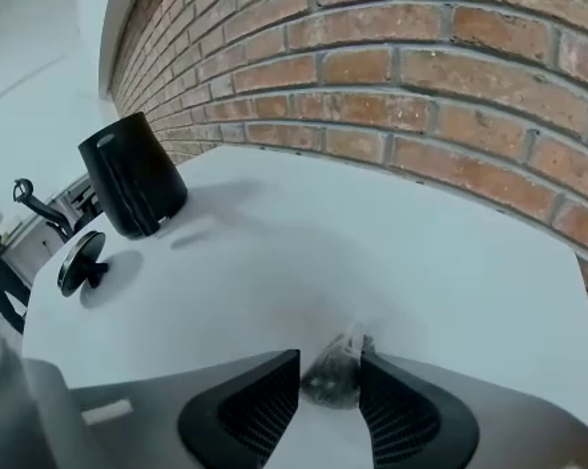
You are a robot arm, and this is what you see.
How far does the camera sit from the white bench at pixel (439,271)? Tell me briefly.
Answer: Somewhere near 13.6 cm.
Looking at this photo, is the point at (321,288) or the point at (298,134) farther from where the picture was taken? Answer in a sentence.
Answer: The farther one is the point at (298,134).
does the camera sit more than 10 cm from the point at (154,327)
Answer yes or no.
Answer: yes
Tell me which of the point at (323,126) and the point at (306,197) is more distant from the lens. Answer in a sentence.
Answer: The point at (323,126) is more distant.
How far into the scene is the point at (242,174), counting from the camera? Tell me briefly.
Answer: Roughly 35.0 cm from the viewpoint.
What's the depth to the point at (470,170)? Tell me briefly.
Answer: Maybe 18.5 cm.
